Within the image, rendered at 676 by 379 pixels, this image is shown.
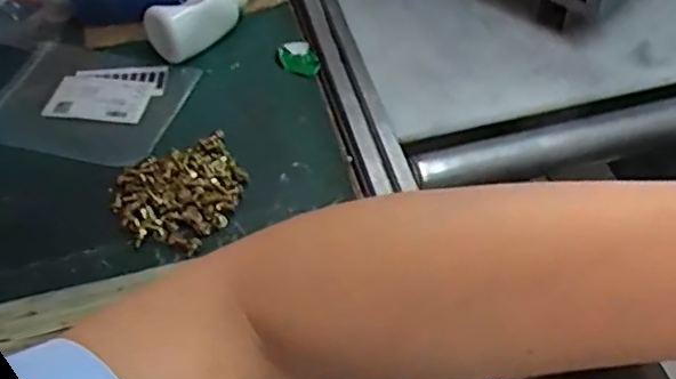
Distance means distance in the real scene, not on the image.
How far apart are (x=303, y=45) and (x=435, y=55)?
0.480 ft

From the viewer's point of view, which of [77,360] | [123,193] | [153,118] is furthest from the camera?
[153,118]

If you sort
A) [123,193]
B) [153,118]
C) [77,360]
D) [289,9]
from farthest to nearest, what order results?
[289,9] → [153,118] → [123,193] → [77,360]

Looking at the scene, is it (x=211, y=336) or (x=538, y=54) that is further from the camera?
(x=538, y=54)

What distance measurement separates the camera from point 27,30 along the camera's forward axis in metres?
0.844

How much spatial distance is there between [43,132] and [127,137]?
97 millimetres

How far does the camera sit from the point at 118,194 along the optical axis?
63.8 centimetres

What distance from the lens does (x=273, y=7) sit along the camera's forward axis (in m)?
0.829

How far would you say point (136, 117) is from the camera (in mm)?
724

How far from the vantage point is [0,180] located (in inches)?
26.31

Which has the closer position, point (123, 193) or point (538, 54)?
point (123, 193)

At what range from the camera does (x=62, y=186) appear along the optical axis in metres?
0.659

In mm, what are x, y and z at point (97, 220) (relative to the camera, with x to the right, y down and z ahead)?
(-219, 29, 629)

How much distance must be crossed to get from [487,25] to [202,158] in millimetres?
357

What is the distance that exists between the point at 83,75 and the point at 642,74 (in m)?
0.601

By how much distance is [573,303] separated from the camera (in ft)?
0.637

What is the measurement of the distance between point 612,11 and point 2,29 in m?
0.721

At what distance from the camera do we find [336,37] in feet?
2.670

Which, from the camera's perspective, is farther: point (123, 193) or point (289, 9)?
point (289, 9)

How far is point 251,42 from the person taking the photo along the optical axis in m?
0.784

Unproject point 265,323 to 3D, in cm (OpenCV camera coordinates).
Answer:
(-2.6, 4.8, 24.6)

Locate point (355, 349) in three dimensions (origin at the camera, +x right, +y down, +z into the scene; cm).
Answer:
(0.6, 5.5, 23.9)

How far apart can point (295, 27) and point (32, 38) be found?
318mm
